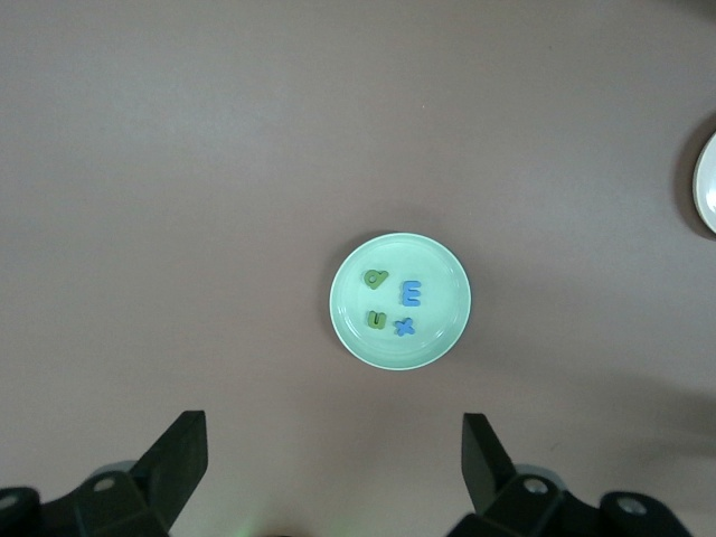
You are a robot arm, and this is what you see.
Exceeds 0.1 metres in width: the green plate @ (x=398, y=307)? yep
